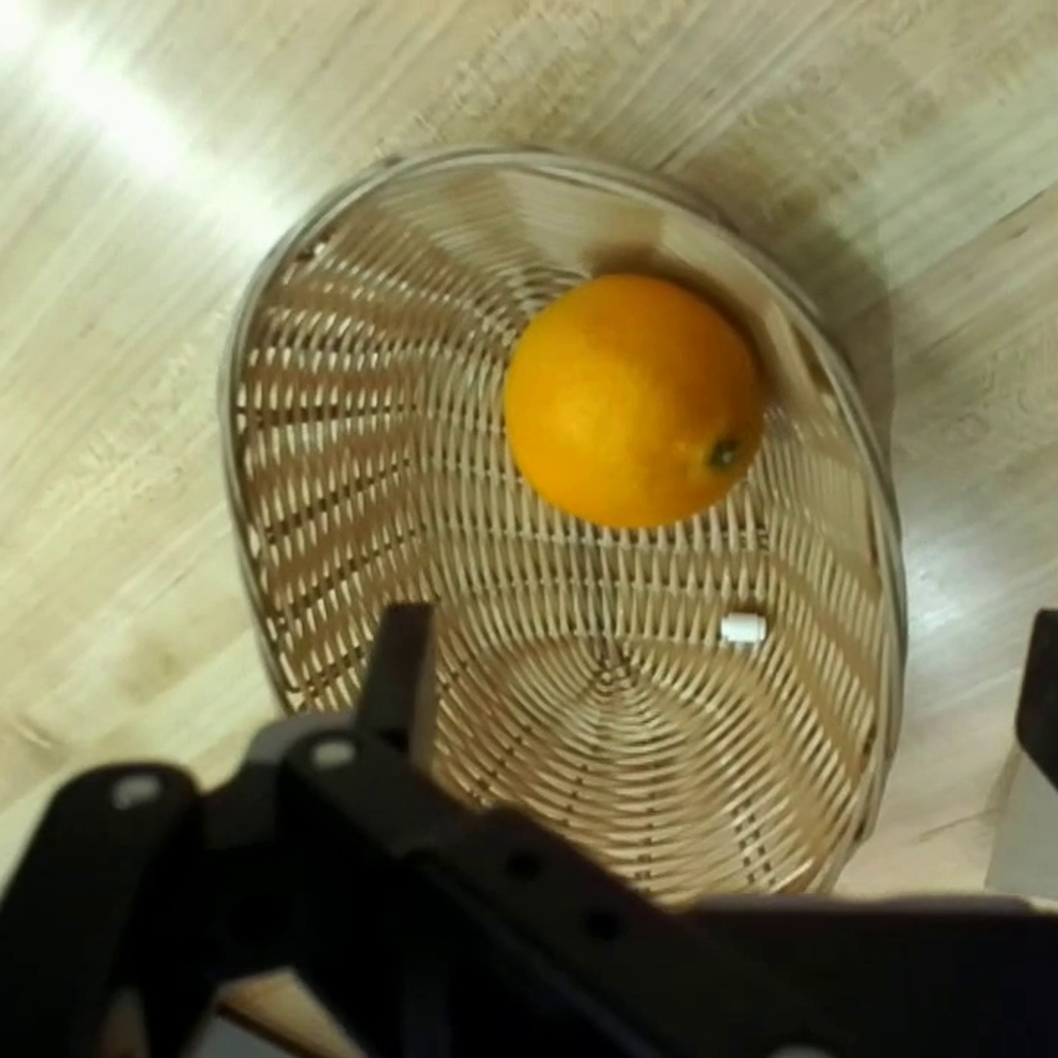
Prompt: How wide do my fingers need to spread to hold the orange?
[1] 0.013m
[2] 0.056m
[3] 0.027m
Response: 2

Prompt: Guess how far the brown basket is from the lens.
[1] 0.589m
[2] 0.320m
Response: 2

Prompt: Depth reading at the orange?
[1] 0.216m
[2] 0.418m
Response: 1

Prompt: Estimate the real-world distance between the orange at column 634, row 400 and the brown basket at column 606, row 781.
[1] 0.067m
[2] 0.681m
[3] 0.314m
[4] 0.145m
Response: 4

